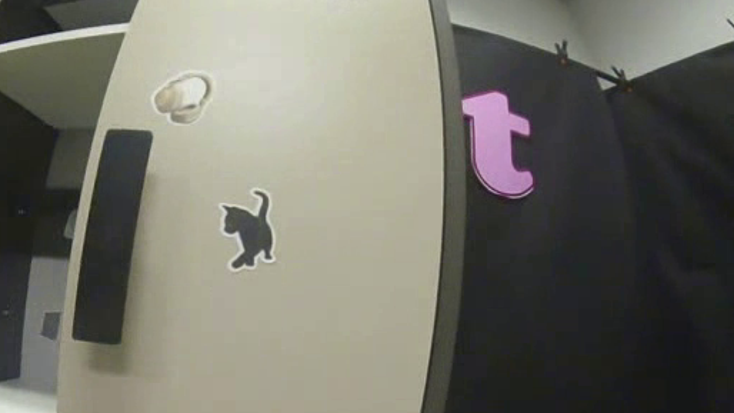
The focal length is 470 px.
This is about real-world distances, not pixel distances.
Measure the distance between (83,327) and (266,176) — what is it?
0.162m

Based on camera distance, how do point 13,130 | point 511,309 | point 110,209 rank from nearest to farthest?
1. point 110,209
2. point 13,130
3. point 511,309

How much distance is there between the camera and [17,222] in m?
0.503

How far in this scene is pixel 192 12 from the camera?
1.131ft

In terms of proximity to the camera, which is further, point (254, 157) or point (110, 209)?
point (254, 157)

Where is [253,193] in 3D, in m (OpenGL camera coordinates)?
(-0.074, 0.011, -0.296)

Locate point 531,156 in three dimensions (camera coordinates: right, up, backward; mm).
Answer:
(383, 149, -1012)

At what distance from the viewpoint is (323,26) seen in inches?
14.12

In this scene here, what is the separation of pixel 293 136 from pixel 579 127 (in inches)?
39.57

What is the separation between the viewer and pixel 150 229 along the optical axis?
274 mm

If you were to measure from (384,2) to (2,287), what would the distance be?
1.966 ft

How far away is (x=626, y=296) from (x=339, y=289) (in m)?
0.961

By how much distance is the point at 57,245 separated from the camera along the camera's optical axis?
0.554m

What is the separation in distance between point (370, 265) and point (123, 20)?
59.1 cm

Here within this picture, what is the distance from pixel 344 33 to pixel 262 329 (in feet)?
0.898

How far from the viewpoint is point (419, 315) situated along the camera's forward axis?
0.958ft

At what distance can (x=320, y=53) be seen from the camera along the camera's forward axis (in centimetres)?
34.7

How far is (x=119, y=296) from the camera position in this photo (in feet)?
0.756

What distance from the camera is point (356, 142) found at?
324 mm

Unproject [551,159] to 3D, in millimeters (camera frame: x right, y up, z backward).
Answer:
(441, 151, -1027)

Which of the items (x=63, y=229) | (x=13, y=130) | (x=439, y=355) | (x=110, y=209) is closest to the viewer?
(x=110, y=209)

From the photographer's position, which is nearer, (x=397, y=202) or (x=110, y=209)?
(x=110, y=209)

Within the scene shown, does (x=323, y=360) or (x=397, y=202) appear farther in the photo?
(x=397, y=202)
